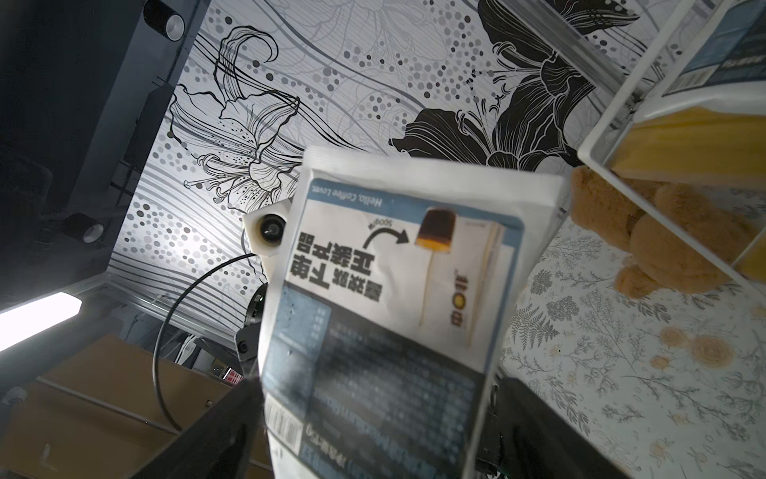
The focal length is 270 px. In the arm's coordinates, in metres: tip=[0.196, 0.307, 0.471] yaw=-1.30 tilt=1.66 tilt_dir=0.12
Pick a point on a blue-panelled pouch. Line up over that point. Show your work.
Blue-panelled pouch: at (398, 314)
Spot straight below the gripper: (381, 392)
Offset right in the picture ~ 0.029 m
Offset up in the picture ~ -0.003 m
Picture right, in the arm's axes = (cos(yaw), sin(yaw)) = (cos(-1.30), sin(-1.30)) = (0.267, -0.964)
Picture up, in the arm's axes = (-sin(yaw), cos(yaw)) = (0.964, 0.267)
Move = offset right * picture right + offset up * picture up = 0.029 * (0.267, -0.964) + (-0.003) * (0.964, 0.267) = (0.005, -0.029) m
New position = tip + move = (0.196, 0.307) + (0.005, -0.029) = (0.201, 0.278) m
Distance to move = sqrt(0.005**2 + (-0.029)**2) = 0.029 m
Already lined up (within 0.02 m)? 0.029 >= 0.02, so no
